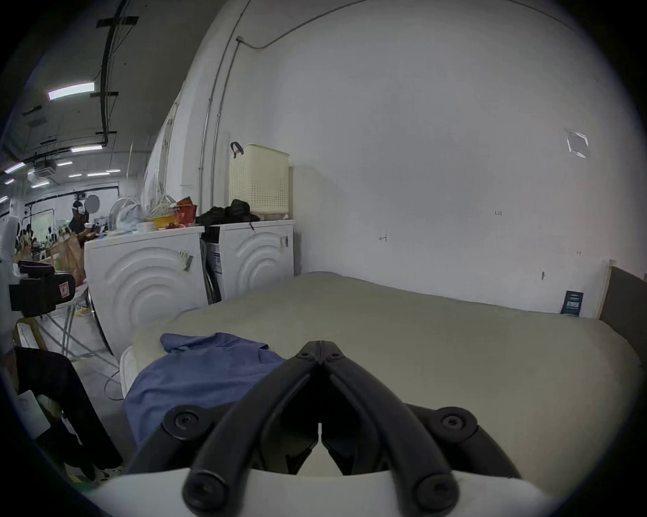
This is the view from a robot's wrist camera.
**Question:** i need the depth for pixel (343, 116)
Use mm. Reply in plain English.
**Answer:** Measured from the camera, pixel (343, 116) is 1084 mm away.

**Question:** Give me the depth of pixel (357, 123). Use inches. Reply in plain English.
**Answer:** Pixel (357, 123) appears at a camera distance of 41.2 in.

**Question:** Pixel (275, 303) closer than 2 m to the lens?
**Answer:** yes

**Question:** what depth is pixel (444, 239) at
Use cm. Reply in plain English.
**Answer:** Pixel (444, 239) is at a depth of 89.0 cm.

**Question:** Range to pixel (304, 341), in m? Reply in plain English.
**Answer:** The camera is separated from pixel (304, 341) by 0.545 m.

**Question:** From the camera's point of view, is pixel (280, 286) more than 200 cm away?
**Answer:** no

